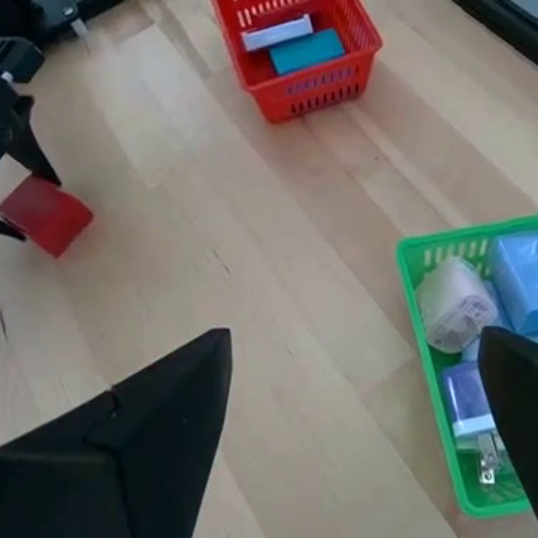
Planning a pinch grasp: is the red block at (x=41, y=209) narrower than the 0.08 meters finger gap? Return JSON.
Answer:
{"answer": true}
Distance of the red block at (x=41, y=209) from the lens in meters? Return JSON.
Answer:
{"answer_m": 0.377}
